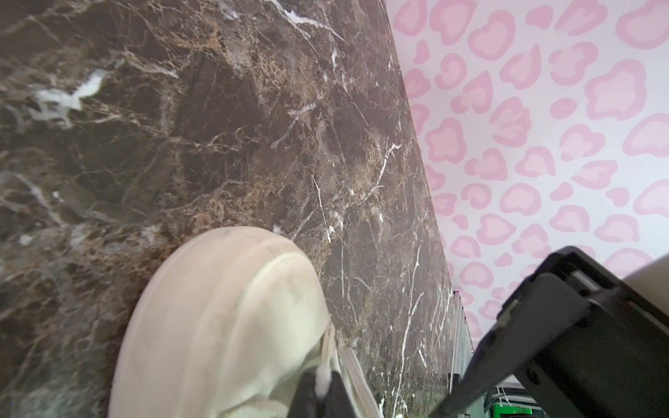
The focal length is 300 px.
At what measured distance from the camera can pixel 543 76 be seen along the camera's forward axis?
21.68 inches

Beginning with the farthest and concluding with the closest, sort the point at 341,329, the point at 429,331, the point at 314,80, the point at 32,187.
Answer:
the point at 429,331, the point at 314,80, the point at 341,329, the point at 32,187

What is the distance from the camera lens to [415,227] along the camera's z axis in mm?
499

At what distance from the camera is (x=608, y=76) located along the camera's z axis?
52.0 centimetres

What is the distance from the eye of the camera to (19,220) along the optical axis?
8.9 centimetres

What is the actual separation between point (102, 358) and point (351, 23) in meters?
0.395

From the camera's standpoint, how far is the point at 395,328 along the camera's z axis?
13.87 inches

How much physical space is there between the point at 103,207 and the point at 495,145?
2.176 feet

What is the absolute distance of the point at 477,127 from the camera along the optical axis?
617 millimetres

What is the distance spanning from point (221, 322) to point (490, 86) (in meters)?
0.639

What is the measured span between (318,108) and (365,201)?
10.9 cm

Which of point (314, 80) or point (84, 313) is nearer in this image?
point (84, 313)

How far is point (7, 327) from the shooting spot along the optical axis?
8.3 centimetres

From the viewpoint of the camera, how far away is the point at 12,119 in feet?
0.300

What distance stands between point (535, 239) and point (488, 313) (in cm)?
22.0

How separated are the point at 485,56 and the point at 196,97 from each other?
57.7cm

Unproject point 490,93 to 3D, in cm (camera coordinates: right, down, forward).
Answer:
(29.5, -20.4, 58.8)

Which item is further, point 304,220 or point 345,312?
point 345,312

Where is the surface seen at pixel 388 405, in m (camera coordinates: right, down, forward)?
(0.055, 0.190, 0.305)

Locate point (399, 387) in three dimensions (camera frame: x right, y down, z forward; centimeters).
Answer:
(7.3, 18.9, 33.5)

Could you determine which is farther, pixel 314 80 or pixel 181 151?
pixel 314 80

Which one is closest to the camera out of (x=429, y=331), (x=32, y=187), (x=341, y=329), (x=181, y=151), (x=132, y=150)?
(x=32, y=187)

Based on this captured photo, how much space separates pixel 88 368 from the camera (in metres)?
0.097
